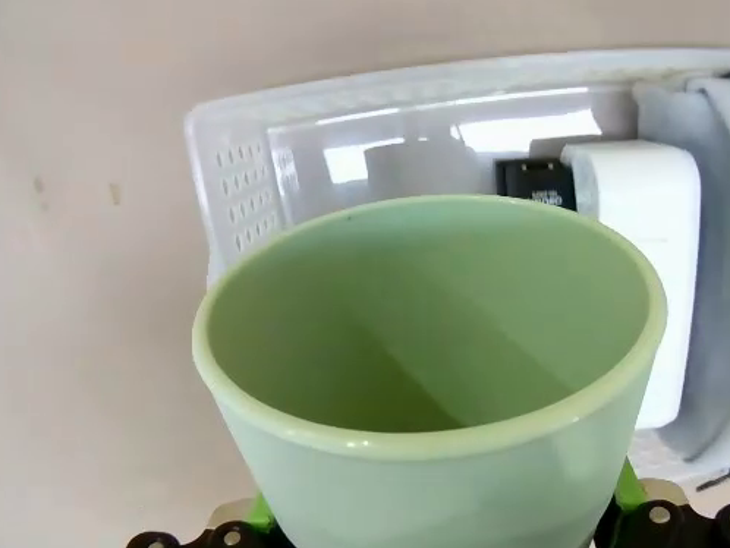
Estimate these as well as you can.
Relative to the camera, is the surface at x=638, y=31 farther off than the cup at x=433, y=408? yes
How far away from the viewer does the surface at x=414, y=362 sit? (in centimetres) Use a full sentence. The distance between the lens and the surface at x=414, y=362 is 14.1cm.
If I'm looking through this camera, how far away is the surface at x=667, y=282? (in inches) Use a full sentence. The surface at x=667, y=282 is at a depth of 8.1in.
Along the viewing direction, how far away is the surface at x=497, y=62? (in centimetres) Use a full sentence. The surface at x=497, y=62 is at a depth of 25.1cm.
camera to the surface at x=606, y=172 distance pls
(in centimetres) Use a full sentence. The camera is separated from the surface at x=606, y=172 by 20.0cm.
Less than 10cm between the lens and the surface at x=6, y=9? no
